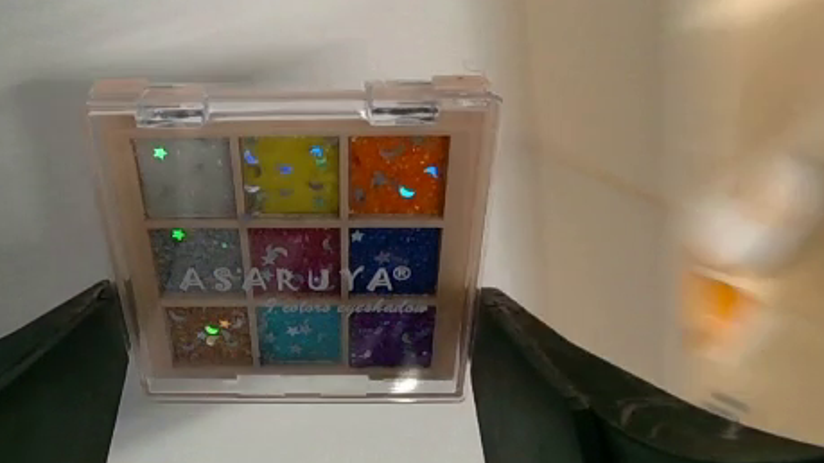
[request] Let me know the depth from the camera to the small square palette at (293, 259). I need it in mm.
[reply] 133 mm.
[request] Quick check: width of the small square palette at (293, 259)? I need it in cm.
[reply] 6.9 cm.
